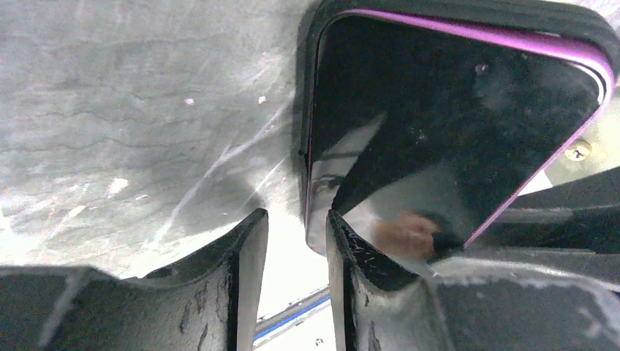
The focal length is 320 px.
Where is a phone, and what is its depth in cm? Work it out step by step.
Position in the image: (452, 102)
Opposite edges: (308, 127), (553, 158)
Size in the image = sqrt((553 - 308)**2 + (158 - 127)**2) = 247 px
Physical size ~ 7.6 cm
Depth = focal length * physical size / size in the image = 320 * 7.6 / 247 = 9.8 cm
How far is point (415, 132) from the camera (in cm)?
10.5
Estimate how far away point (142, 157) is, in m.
0.09
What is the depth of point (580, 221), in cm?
14.7
